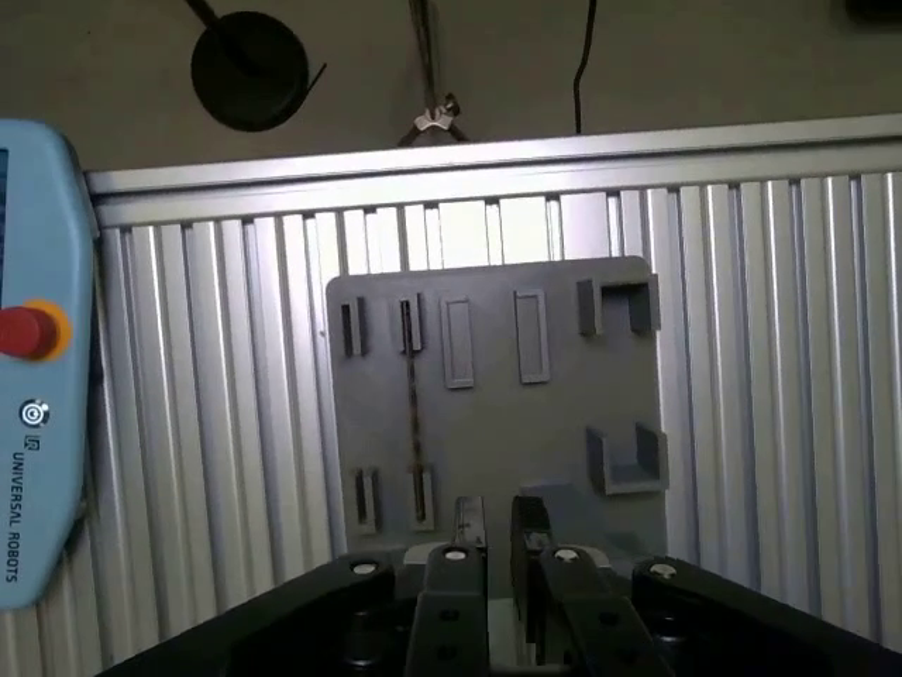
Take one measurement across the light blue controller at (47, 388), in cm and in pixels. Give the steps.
True size ~ 27.4 cm
Opposite edges: (47, 129), (47, 583)
Size in the image = 583 - 129 = 454 px
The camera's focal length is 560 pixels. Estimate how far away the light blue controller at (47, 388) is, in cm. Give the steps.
Distance from the camera = focal length * true size / size in the image = 560 * 27.4 / 454 = 33.8 cm
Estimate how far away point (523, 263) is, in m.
0.354
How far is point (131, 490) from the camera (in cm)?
36.3
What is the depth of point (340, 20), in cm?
113.8
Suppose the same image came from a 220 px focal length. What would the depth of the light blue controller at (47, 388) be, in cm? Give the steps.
Distance from the camera = focal length * true size / size in the image = 220 * 27.4 / 454 = 13.3 cm
